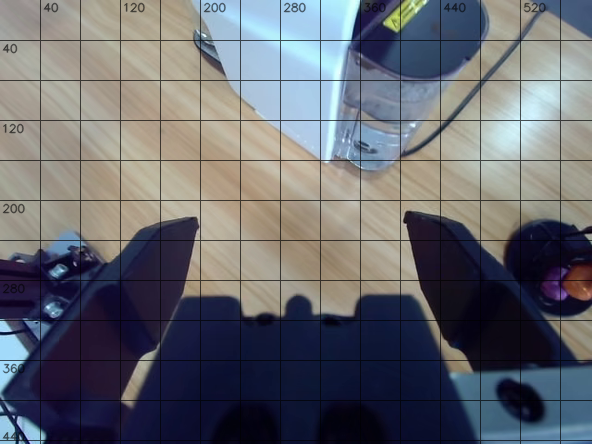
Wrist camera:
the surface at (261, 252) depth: 32.9 cm
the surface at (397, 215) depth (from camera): 33.4 cm
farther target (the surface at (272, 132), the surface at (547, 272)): the surface at (272, 132)
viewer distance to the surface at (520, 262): 30.9 cm
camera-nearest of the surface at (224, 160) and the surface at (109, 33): the surface at (224, 160)
